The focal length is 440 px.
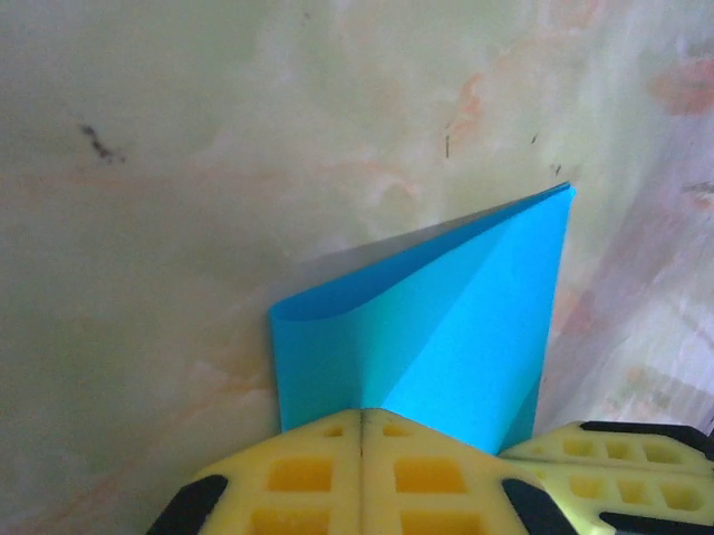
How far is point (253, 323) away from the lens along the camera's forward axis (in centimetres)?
7.1

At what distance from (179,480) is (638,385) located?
0.27 m

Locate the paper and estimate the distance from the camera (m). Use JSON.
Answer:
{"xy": [446, 323], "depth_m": 0.104}

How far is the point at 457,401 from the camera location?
12.0cm

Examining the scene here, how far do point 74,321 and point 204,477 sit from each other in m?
0.03

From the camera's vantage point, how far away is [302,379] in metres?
0.08

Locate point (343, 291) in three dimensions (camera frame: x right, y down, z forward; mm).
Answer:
(-3, 4, 80)

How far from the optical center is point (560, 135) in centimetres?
11.2

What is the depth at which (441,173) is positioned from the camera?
0.09m

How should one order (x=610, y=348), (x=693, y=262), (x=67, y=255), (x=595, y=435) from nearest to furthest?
(x=67, y=255) < (x=595, y=435) < (x=610, y=348) < (x=693, y=262)

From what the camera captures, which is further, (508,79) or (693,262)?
(693,262)

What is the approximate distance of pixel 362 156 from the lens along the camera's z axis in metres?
0.07

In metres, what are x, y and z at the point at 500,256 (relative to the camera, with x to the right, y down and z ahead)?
(0.036, -0.003, 0.110)

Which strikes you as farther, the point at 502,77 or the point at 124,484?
the point at 502,77

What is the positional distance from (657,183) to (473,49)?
0.13 m

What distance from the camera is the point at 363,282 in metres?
0.08

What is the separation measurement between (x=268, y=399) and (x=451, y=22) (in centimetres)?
7.4

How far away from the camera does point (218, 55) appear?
54 mm
